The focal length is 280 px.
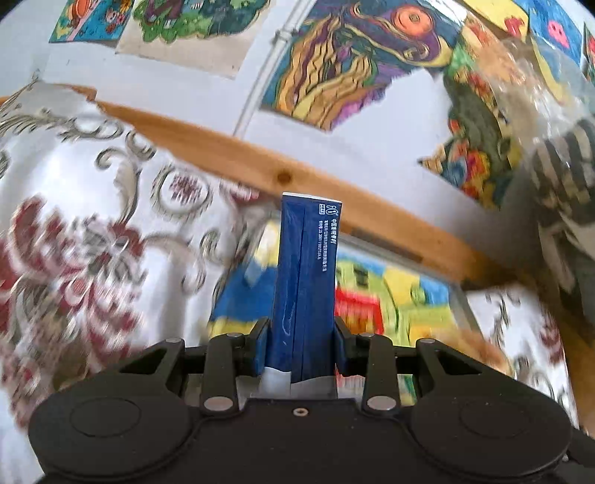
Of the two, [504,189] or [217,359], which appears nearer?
[217,359]

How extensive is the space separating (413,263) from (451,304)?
0.334 feet

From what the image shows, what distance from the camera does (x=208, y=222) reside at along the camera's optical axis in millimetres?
274

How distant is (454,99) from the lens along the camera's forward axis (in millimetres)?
394

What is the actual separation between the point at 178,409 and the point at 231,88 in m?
0.457

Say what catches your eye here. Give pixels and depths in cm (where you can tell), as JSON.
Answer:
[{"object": "long dark-blue foil sachet", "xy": [305, 275]}, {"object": "flowered white-and-maroon satin bedspread", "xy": [93, 231], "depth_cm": 17.1}]

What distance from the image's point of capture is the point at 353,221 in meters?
0.420

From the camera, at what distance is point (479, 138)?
425 millimetres

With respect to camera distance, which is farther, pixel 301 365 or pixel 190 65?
pixel 190 65

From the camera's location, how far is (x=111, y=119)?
21.6 cm

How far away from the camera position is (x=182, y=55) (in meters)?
0.344

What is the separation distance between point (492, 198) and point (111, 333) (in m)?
0.654

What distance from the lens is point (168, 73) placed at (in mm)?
355

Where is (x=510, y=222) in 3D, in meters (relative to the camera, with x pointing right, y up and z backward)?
(0.484, 0.079, -0.502)

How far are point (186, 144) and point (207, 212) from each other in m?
0.154

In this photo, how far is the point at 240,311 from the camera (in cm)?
26.5

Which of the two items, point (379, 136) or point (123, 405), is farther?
point (379, 136)

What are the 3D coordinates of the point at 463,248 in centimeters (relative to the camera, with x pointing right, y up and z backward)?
(29.9, 1.4, -44.9)
